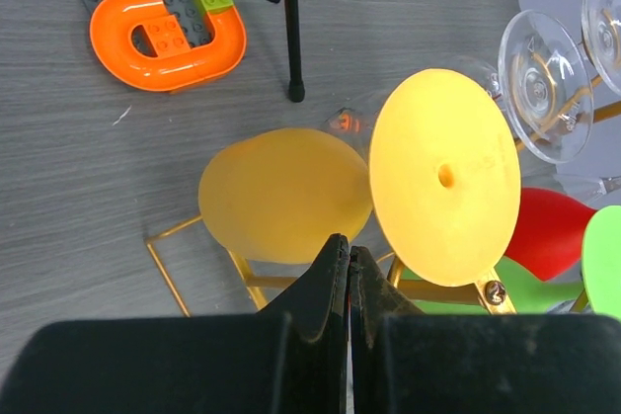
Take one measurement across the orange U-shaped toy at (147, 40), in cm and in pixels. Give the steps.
Actual span ~ 14.5 cm
Opposite edges: (94, 50), (243, 25)
Span in pixels = sqrt((243 - 94)**2 + (50 - 25)**2) = 151 px
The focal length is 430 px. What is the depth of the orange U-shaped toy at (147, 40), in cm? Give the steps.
Distance from the camera = focal length * actual span / span in pixels = 430 * 14.5 / 151 = 41.3 cm
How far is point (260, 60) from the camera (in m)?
0.48
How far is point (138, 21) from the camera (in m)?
0.39
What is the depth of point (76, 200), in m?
0.37
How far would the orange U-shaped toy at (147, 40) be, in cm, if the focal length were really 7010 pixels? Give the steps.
Distance from the camera = focal length * actual span / span in pixels = 7010 * 14.5 / 151 = 673.1 cm
